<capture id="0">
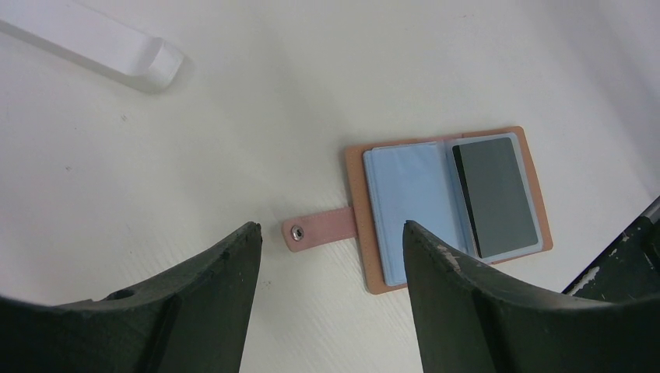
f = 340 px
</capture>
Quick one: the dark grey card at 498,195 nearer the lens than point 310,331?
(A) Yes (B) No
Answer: B
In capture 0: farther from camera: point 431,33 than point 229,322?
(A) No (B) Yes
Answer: B
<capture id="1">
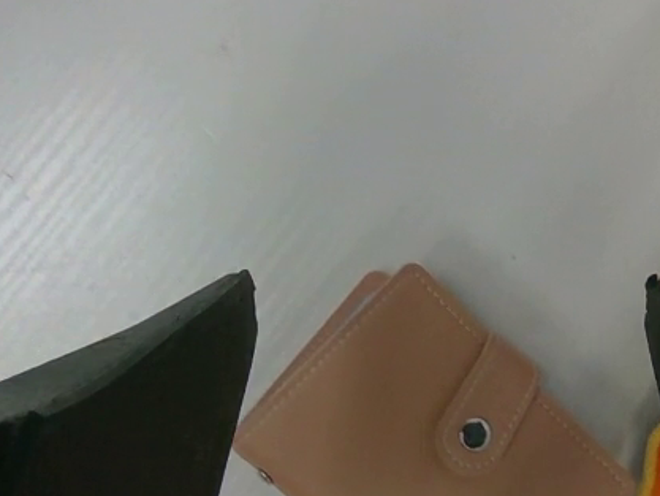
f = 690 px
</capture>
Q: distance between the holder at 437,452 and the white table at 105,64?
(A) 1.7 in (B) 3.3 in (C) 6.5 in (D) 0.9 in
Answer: C
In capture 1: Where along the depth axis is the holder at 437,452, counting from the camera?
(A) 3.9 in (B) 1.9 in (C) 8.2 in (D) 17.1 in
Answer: C
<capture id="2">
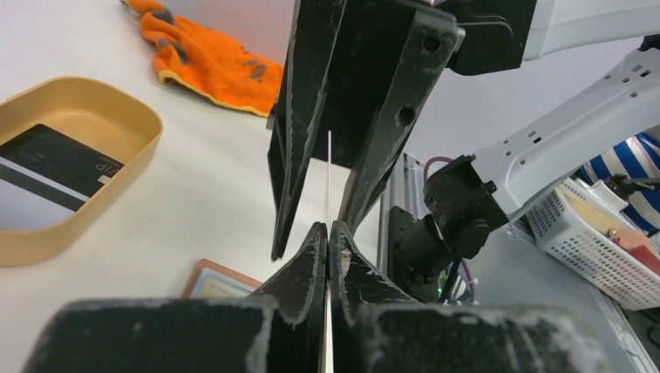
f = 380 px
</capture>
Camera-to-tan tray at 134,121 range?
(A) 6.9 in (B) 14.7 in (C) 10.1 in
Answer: B
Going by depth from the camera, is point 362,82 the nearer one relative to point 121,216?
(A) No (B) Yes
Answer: B
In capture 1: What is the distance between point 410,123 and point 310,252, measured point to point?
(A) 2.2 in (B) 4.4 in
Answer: A
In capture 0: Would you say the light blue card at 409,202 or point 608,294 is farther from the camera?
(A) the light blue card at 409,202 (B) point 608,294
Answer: B
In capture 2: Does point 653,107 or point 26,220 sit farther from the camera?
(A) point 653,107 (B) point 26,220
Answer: A
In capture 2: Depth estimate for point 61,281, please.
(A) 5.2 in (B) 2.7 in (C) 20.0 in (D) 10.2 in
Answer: D
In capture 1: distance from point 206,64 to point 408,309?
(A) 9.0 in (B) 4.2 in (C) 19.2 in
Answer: B
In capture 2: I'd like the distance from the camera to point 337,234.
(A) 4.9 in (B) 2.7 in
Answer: A
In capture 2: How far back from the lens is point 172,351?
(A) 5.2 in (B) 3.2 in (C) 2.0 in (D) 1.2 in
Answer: D
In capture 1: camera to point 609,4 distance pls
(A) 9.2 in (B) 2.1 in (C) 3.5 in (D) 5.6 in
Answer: A
